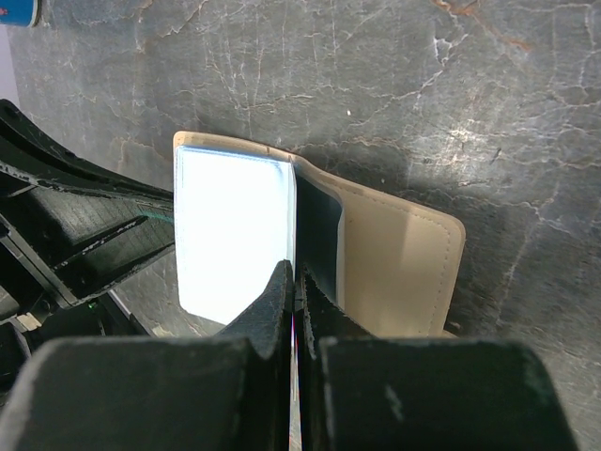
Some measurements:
1. depth from camera for the spot at pixel column 518, row 69
(in cm)
Roughly 10.1 cm.
2. Distance of the spot at pixel column 157, row 175 from the lens in cm?
I'd estimate 25.4 cm.
3. Compare the spot at pixel column 407, row 69 with the spot at pixel column 134, row 216: which one is closer to the camera?
Looks like the spot at pixel column 407, row 69.
